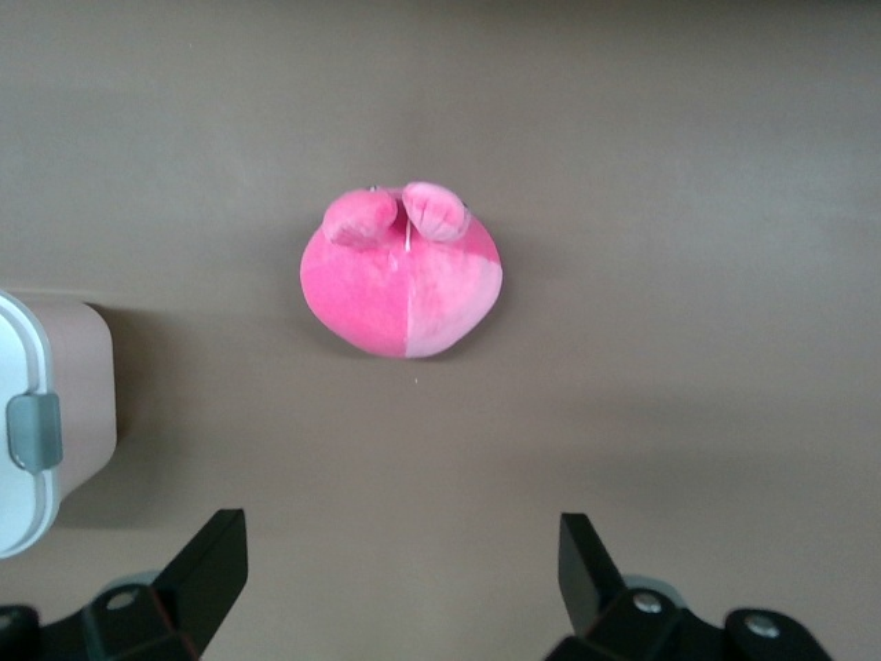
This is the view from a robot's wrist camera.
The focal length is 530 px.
whats the distance gripper tips -> the lid
A. 34.7 inches B. 16.9 inches C. 24.2 inches D. 49.7 inches
B

How far ahead of the fingertips is the pink toy, measured along the gripper's pointing direction?
A. 11.1 inches B. 4.3 inches C. 2.7 inches D. 6.9 inches
A

You're looking through the wrist camera. How would you move to aim straight at the pink toy?
A. left 0.9 inches, then down 3.1 inches B. left 0.9 inches, then up 3.1 inches C. right 0.9 inches, then up 3.1 inches D. right 0.9 inches, then down 3.1 inches
B

